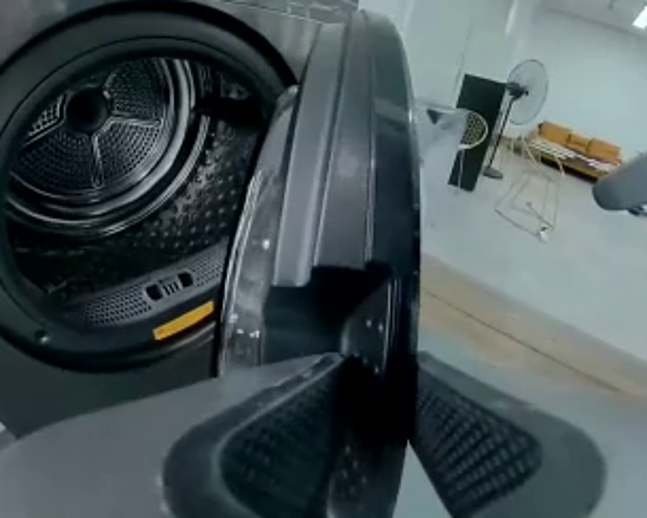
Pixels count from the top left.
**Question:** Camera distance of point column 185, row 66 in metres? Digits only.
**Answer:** 0.647

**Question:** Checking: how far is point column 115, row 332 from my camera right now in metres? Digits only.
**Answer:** 0.409

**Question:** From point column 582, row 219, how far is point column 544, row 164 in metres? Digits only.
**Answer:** 2.120

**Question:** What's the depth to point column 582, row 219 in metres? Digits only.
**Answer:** 2.632

